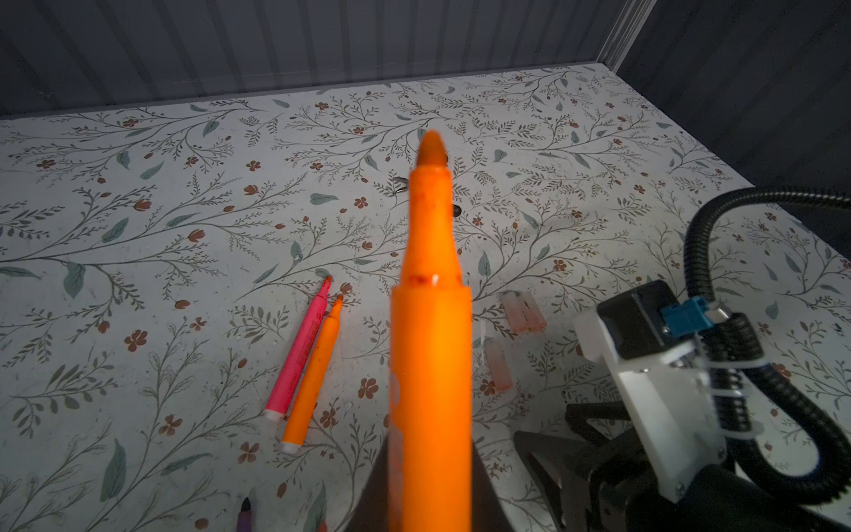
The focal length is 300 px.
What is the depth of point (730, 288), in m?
0.36
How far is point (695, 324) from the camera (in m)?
0.14
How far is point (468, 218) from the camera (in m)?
0.37
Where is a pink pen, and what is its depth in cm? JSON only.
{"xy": [297, 357], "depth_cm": 24.6}
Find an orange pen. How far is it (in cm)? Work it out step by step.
Location: (430, 459)
Opposite edges: (390, 331), (471, 331)
Size in the image = 471 - 390 = 81 px
Physical size: about 1.4 cm
Distance = focal length * physical size / size in the image = 300 * 1.4 / 81 = 5.2 cm
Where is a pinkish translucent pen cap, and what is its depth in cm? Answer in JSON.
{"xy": [494, 355], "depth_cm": 27.4}
